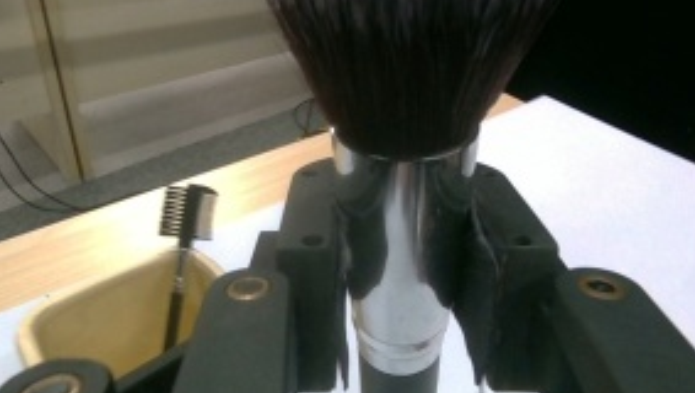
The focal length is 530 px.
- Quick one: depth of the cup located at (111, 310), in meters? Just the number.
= 0.240
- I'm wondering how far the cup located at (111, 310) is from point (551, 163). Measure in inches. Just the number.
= 18.0
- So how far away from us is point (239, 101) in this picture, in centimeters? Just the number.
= 188.4
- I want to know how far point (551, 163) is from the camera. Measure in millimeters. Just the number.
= 556
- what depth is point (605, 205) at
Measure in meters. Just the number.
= 0.502
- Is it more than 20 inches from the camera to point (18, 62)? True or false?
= True
